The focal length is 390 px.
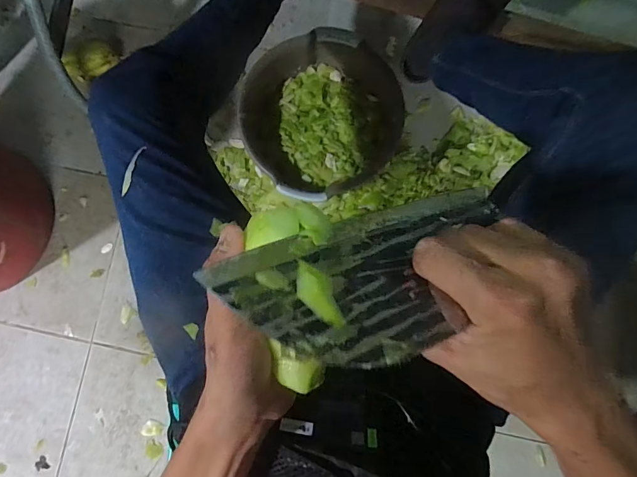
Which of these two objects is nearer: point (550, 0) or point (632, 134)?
point (632, 134)

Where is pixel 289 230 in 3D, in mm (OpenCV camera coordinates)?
(-17, -4, 211)

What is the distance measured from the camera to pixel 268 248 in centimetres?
19.5

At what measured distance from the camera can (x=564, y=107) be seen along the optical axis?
0.40 meters

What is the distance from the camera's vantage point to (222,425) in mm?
226

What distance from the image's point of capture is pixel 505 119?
1.650 feet

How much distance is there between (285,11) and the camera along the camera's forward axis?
99.7cm

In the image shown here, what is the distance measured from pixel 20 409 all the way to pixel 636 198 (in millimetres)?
1137

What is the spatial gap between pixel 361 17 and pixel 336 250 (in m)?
0.98

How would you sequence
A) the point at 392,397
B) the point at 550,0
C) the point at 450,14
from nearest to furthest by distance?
the point at 392,397 < the point at 450,14 < the point at 550,0

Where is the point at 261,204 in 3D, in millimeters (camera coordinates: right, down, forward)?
(-136, -80, 903)

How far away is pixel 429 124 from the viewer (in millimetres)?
983

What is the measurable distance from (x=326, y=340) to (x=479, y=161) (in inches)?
35.28

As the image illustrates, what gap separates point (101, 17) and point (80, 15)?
0.05 m

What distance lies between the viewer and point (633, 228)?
36.8cm

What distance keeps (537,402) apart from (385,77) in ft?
2.59

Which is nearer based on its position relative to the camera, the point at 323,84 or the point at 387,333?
the point at 387,333

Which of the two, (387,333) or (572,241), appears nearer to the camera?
(387,333)

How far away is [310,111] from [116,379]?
2.503 ft

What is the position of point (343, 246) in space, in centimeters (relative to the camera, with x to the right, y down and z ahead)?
(1.3, 0.4, 21.5)

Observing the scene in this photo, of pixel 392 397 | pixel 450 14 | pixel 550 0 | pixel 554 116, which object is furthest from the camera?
pixel 550 0

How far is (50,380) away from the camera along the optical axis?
0.83m

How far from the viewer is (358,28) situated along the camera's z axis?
3.331 feet
